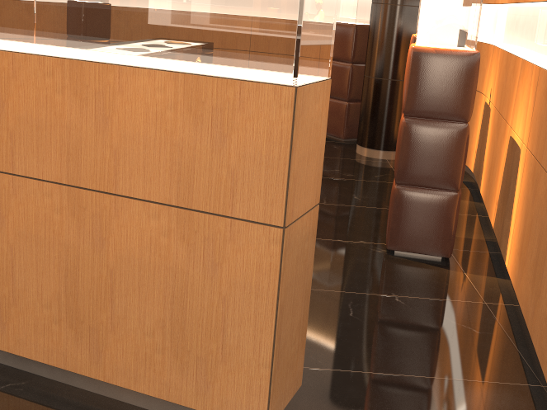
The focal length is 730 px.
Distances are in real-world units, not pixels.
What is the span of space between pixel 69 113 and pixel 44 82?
0.17m

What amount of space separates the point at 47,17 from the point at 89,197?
73cm

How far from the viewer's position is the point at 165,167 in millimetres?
2788

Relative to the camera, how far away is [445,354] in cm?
389

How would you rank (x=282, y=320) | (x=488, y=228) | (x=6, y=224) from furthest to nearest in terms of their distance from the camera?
(x=488, y=228), (x=6, y=224), (x=282, y=320)

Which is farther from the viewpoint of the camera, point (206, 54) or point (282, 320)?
point (282, 320)

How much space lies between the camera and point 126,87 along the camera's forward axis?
277 cm

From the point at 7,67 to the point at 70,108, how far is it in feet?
1.11

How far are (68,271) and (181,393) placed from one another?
0.69 m

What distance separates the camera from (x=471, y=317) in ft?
14.4

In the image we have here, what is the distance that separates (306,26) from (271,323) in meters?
1.10

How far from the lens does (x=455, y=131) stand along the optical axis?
501 centimetres

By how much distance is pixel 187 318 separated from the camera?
2908mm

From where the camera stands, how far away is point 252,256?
274 cm

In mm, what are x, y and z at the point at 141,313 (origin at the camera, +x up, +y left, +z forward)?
(-437, 536, 2985)

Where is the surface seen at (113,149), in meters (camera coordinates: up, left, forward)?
(0.22, 0.63, 2.86)

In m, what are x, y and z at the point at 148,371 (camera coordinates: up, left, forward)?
(-0.68, 0.51, 3.04)

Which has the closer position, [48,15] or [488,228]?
[48,15]

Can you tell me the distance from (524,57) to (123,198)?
353 cm

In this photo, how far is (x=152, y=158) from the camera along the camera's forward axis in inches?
110

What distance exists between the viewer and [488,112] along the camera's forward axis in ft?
23.0

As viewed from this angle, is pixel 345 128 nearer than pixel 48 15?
No

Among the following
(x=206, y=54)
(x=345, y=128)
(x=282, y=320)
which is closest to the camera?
(x=206, y=54)
